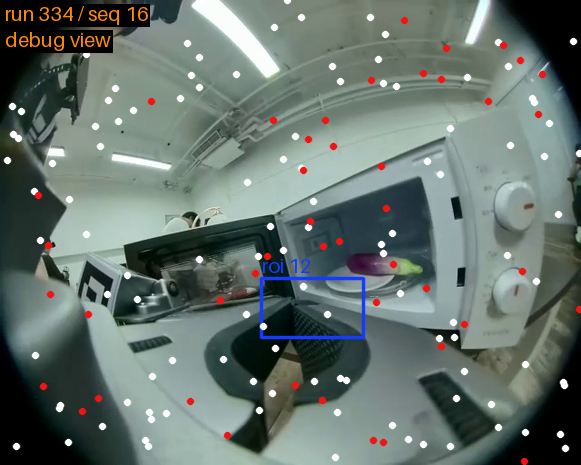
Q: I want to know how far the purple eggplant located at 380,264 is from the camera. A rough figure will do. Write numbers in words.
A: twenty-three centimetres
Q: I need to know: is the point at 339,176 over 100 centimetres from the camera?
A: yes
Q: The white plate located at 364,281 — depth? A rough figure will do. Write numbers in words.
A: twenty-five centimetres
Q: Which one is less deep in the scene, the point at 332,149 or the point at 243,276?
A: the point at 243,276
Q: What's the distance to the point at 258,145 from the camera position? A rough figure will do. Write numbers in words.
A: two hundred sixty-nine centimetres
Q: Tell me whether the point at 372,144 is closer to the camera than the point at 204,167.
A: yes
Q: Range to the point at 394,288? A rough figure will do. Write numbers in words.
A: twenty centimetres
